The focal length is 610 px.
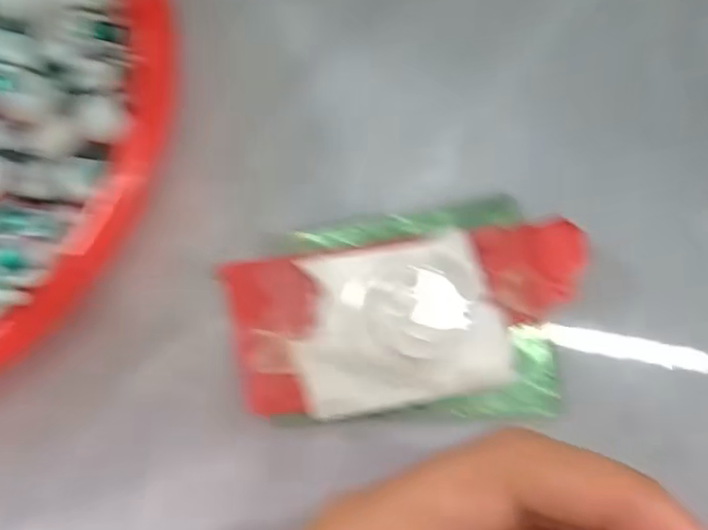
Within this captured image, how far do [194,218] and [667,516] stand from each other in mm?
145

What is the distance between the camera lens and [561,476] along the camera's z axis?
0.12 meters

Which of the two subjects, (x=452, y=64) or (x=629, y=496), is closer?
(x=629, y=496)

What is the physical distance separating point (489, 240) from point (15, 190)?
13.7cm

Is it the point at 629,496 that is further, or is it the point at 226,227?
the point at 226,227

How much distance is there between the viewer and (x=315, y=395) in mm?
179

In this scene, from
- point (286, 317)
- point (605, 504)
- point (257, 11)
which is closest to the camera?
point (605, 504)

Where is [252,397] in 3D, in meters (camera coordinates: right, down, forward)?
(-0.030, 0.039, 0.178)

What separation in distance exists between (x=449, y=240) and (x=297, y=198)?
0.05 metres

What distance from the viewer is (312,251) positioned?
7.44 inches

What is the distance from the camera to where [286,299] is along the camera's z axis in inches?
7.21

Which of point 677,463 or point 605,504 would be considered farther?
point 677,463

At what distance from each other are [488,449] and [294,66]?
139mm

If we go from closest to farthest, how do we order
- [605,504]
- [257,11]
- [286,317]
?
[605,504], [286,317], [257,11]

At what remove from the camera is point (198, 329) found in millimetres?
182

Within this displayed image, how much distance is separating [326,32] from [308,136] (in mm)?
37

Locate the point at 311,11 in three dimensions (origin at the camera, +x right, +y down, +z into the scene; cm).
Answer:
(-1.5, -8.6, 20.7)

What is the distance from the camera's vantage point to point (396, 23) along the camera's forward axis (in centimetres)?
20.7

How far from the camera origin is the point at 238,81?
20.2 centimetres

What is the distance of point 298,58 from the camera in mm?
205

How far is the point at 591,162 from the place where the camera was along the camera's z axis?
20.6 centimetres

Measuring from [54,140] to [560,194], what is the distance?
0.15 meters

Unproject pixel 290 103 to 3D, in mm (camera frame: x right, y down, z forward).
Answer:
(-21, -54, 204)
